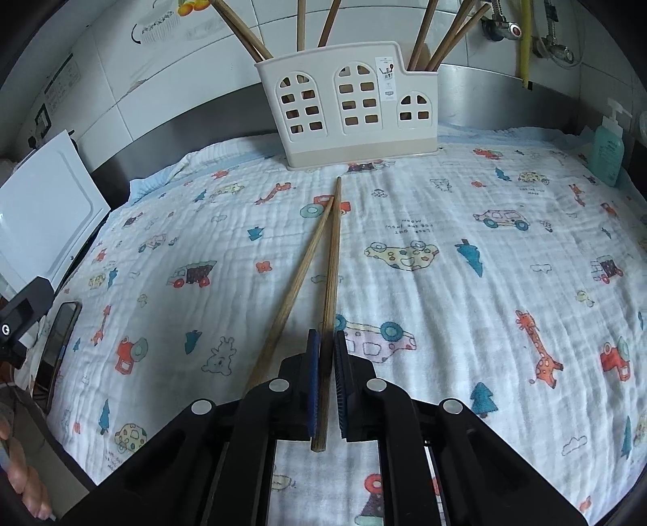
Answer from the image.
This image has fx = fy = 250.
Operator: Measure the spot at (190, 239) to the holder at pixel (350, 107), straight line. [mm] Digits only.
Robot: 217
Operator: Measure the spot at (150, 454) to the spot at (153, 274), straight line. [mm] Digits only.
Robot: 216
Operator: Measure the spot at (507, 298) to the spot at (487, 298), straight line. [mm] Digits only.
Robot: 16
Operator: Measure the spot at (440, 215) to the spot at (267, 244), straight line. [mm] Digits only.
Robot: 145
Operator: distance camera the holder at pixel (350, 107)
[mm] Digits only.
Robot: 218
Operator: Given the spot at (267, 244) and the spot at (150, 454), return the one farther from the camera.
Robot: spot at (267, 244)
